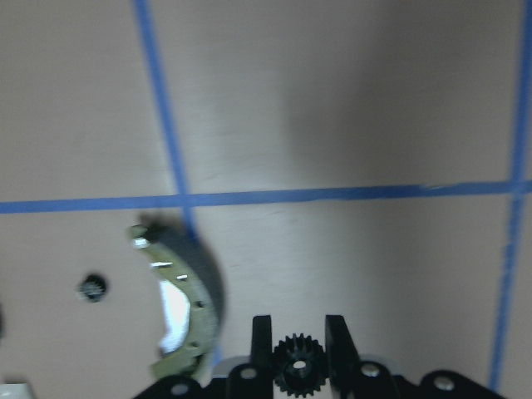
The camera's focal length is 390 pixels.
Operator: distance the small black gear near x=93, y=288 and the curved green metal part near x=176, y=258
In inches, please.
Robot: 4
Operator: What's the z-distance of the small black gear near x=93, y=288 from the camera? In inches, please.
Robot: 13
